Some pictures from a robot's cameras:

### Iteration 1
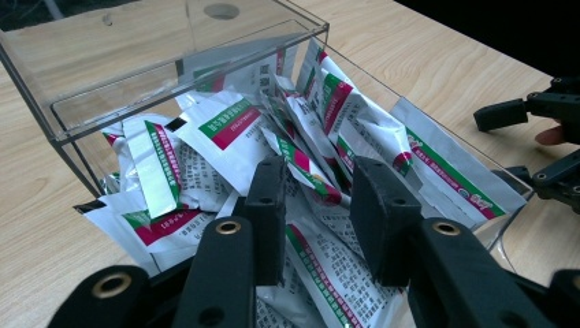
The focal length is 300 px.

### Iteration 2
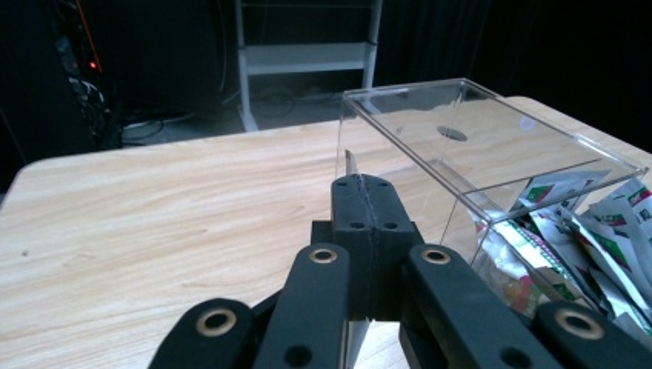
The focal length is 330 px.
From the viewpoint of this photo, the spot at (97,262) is 10.9 inches away.
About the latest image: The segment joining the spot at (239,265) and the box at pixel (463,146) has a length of 10.9 inches.
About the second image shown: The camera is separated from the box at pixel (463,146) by 15.1 inches.
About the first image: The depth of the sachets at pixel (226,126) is 5.4 inches.
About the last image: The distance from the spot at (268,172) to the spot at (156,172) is 5.0 inches.
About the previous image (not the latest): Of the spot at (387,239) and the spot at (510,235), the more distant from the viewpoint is the spot at (510,235).
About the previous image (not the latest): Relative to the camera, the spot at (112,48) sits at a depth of 11.1 inches.
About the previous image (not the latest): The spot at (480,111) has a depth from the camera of 11.1 inches.
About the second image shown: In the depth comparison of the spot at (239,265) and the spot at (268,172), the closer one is the spot at (239,265).
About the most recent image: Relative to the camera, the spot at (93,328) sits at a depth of 9.2 inches.
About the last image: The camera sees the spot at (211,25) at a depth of 51.7 inches.
